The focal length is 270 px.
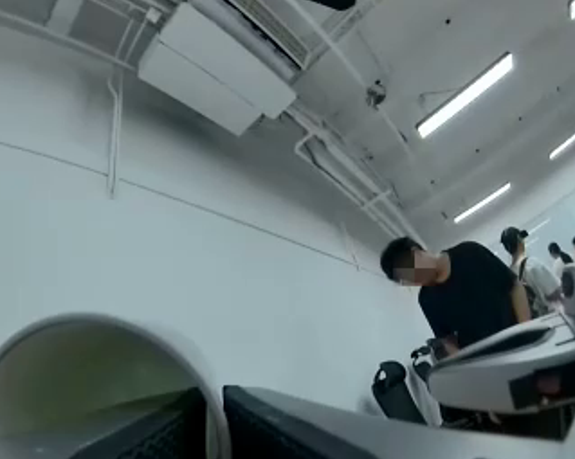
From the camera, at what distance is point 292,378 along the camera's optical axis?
1299 millimetres

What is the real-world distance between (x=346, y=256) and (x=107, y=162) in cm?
242.7

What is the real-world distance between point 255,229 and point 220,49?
3.725 ft

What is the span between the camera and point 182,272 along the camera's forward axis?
109.8 cm

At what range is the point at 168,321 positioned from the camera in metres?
0.907

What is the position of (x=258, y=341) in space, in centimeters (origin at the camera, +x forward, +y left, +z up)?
(124.6, 12.1, -53.6)

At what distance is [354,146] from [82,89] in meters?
3.196

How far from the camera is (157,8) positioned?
127.9cm

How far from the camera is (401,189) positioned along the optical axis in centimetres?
489.9

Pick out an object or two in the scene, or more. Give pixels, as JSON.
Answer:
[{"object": "cup", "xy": [78, 373]}]

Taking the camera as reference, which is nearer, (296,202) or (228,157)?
(228,157)

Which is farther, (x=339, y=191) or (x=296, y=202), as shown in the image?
(x=339, y=191)

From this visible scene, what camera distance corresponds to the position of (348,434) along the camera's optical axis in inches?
2.81

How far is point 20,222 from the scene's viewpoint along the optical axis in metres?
0.617

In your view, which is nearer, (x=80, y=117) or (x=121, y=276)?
(x=121, y=276)

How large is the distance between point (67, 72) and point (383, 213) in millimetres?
3525

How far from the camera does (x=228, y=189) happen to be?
179.5cm

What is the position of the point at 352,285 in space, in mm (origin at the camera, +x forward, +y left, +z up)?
(2634, -626, -520)
